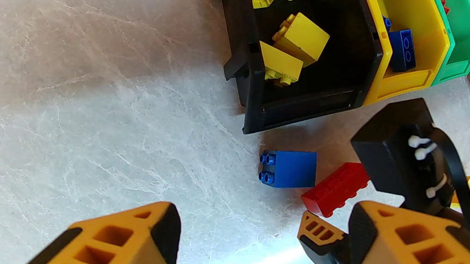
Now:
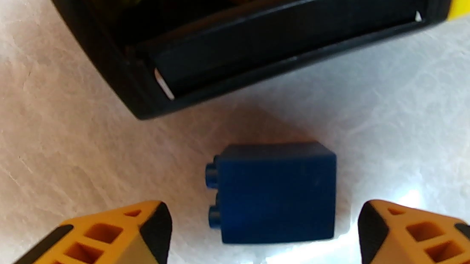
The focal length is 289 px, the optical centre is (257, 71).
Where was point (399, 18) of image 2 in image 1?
[343, 104]
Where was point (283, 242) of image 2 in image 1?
[296, 186]
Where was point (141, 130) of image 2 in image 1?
[222, 140]
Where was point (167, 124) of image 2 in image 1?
[236, 139]
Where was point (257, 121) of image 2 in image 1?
[277, 140]
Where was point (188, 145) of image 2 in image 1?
[245, 149]
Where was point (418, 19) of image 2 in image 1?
[349, 106]
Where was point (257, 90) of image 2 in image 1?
[278, 127]
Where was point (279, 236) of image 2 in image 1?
[295, 183]
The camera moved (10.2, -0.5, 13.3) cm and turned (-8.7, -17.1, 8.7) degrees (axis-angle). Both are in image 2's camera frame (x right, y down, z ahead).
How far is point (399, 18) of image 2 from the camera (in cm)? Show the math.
In image 1: (343, 104)
Lens distortion: too large to triangulate
Depth by eye ≈ 8.7 cm
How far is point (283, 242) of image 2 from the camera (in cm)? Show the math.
In image 1: (296, 186)
Lens distortion: too large to triangulate
Depth by eye ≈ 8.3 cm
